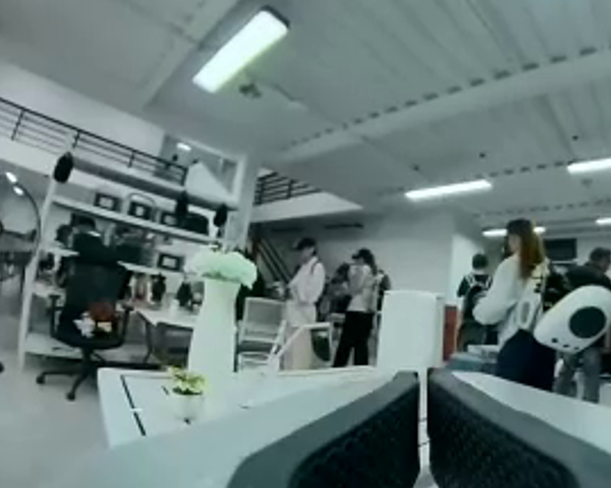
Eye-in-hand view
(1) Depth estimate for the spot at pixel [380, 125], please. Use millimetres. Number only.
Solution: 3286
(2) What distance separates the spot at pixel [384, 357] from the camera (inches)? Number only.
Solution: 27.3
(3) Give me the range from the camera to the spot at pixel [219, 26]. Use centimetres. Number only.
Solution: 237.8
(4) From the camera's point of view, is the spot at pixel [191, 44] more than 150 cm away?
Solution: Yes.
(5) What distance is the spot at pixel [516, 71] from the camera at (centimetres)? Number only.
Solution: 213.0
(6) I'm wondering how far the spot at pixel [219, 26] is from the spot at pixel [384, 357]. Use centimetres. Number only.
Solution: 266.2
